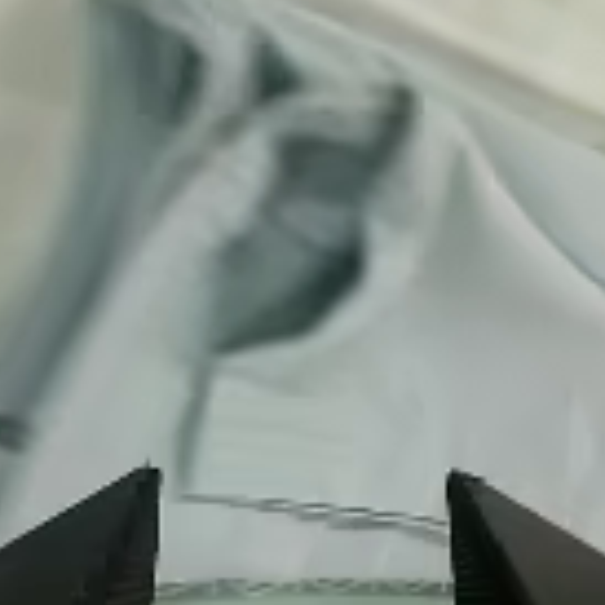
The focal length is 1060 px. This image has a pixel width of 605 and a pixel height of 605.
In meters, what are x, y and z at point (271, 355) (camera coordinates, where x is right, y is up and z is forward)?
(-0.010, -0.017, 0.336)

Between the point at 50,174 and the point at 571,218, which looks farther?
the point at 571,218

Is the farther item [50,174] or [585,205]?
[585,205]

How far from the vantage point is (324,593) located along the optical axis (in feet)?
1.201

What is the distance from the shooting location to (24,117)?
0.280m

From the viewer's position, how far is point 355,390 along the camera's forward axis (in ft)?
1.168

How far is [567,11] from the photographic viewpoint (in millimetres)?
370

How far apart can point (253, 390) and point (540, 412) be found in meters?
0.130

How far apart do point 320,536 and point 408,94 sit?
151 millimetres

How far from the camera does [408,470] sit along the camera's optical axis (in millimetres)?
376

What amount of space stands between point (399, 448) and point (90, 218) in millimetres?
141

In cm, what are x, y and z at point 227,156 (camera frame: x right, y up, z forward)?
(-2.2, 4.3, 31.3)

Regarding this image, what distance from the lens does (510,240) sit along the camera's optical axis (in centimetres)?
38.0

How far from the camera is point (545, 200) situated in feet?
1.262

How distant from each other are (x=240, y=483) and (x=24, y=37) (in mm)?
150

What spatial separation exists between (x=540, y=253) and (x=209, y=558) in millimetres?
162

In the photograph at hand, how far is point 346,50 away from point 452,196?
0.215ft

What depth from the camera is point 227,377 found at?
0.329 meters

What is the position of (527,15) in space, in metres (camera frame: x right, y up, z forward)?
(0.076, 0.097, 0.361)

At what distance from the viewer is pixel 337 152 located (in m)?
0.332
